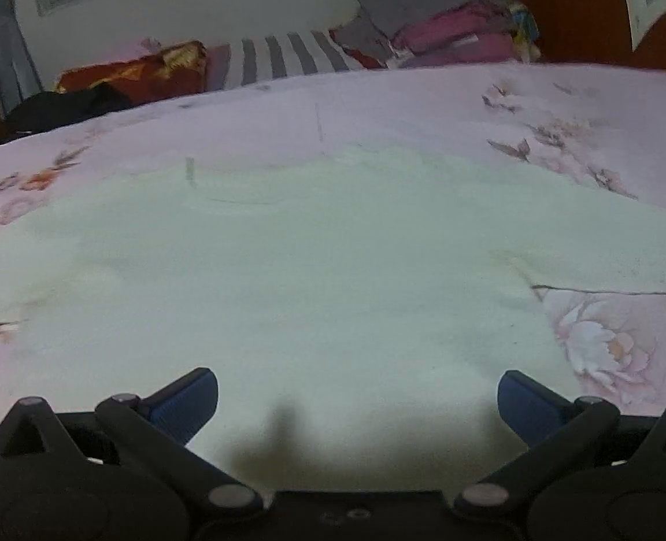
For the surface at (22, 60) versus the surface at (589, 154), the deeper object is the surface at (22, 60).
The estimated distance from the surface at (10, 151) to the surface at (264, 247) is 18 in.
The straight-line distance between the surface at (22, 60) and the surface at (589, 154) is 83 in.
